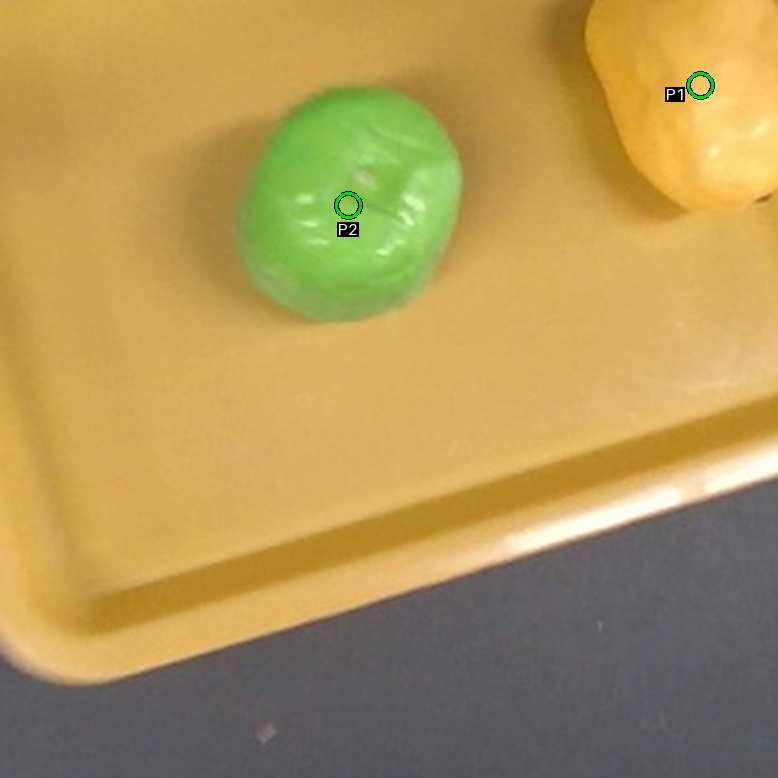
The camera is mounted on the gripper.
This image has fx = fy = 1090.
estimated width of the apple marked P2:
6 centimetres
